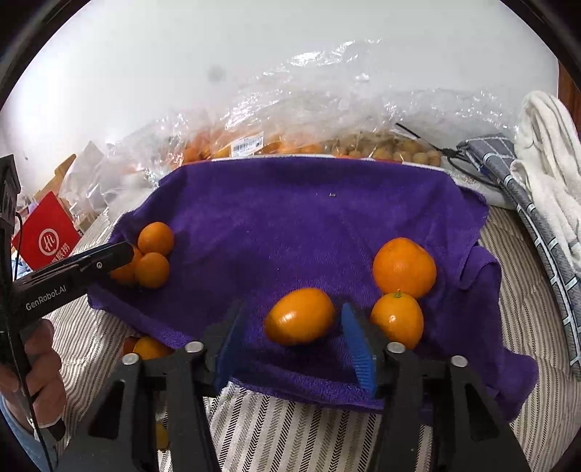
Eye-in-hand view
nearer item, the purple towel vs the oval orange: oval orange
the oval orange breadth (centimeters): 4.1
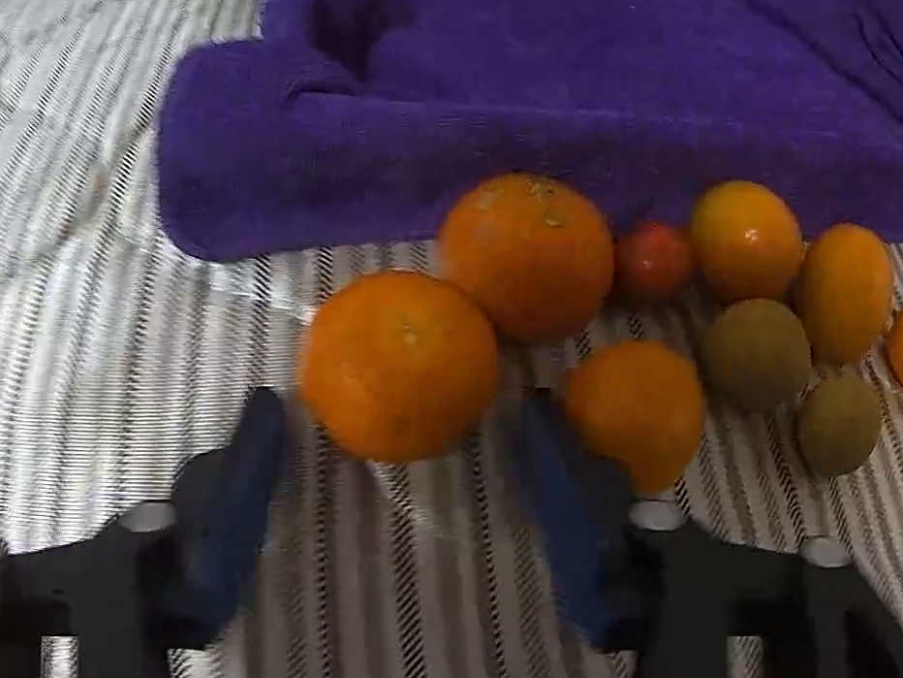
nearer item, the purple towel vs the big orange: big orange
the big orange breadth (centimeters): 3.8
